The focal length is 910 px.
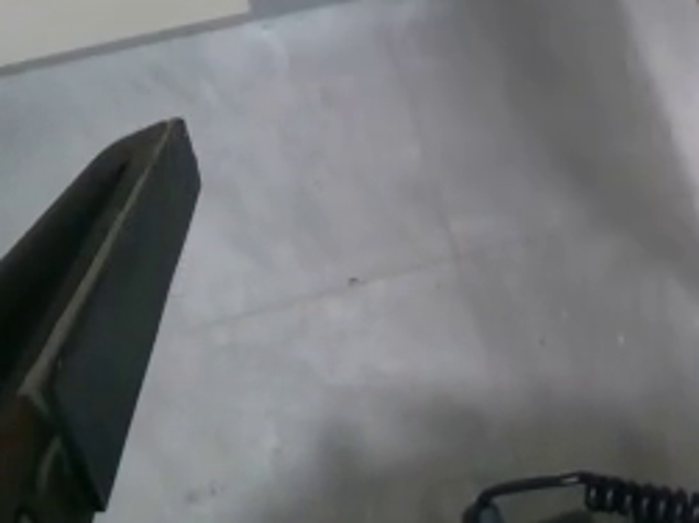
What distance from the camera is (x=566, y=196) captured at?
813 millimetres

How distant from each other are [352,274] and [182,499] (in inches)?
8.86

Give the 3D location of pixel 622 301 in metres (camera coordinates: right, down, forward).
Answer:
(0.246, 0.037, 0.795)

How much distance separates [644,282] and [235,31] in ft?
1.436

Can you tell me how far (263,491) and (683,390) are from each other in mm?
368

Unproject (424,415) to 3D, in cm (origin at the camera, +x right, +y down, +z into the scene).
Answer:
(6.6, 12.8, 76.9)

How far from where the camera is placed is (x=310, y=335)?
781 mm

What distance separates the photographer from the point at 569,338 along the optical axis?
786mm

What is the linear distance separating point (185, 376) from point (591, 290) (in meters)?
0.355

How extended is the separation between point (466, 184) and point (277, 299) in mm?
195

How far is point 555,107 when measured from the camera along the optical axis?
0.827m

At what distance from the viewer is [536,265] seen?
799mm

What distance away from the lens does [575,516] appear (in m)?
0.547

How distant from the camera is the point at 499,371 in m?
0.778

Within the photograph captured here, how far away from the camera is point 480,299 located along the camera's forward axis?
79.2cm

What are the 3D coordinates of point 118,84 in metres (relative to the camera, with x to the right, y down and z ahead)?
(-0.200, -0.157, 0.820)

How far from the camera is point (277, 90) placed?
822 millimetres

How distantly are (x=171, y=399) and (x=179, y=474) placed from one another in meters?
0.059
